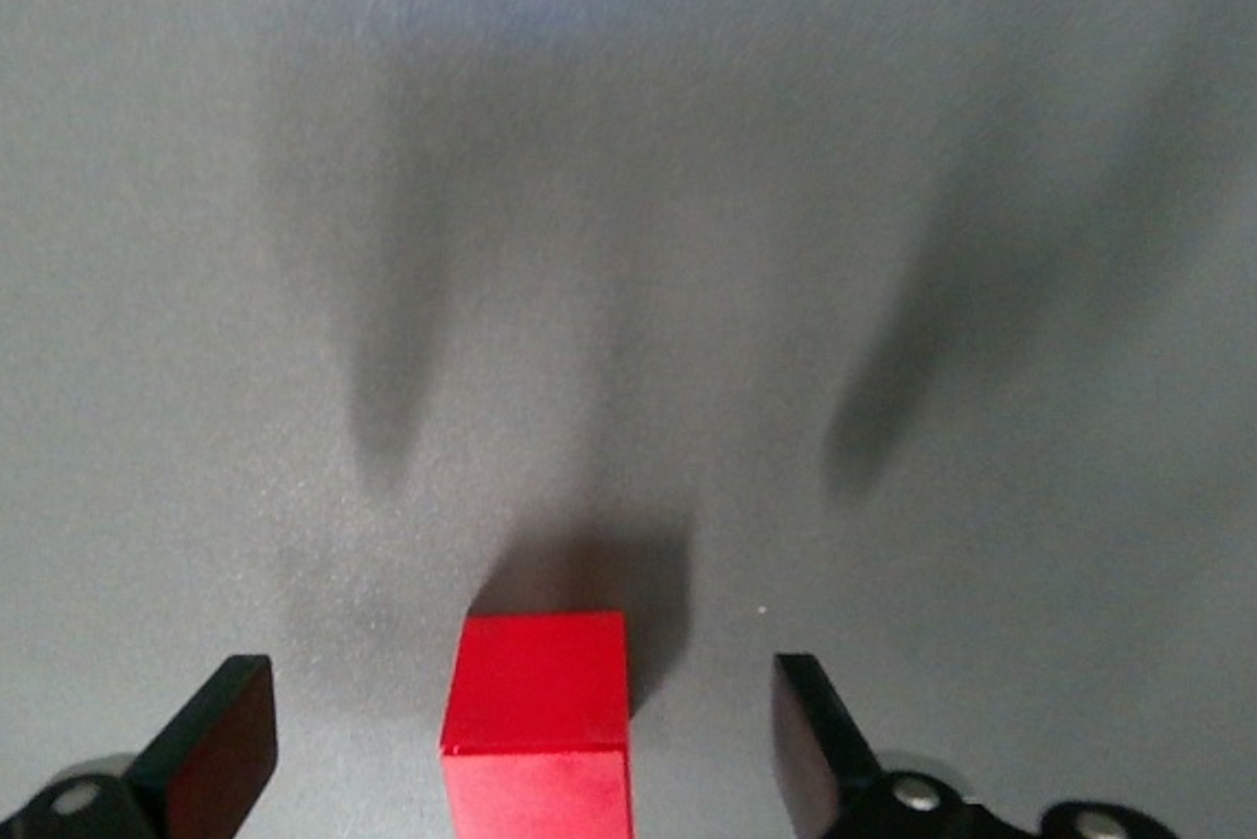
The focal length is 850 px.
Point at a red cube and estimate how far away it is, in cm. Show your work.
Position in the image: (535, 743)
Edge pixels: (440, 743), (626, 737)
Span in pixels = √((626 - 440)² + (743 - 737)²) = 186 px
Physical span ≈ 3.4 cm
Depth = focal length · physical span / span in pixels = 850 · 3.4 / 186 = 15.5 cm
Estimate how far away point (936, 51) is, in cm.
13.4
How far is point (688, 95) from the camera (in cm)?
13.8
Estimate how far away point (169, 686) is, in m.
0.20
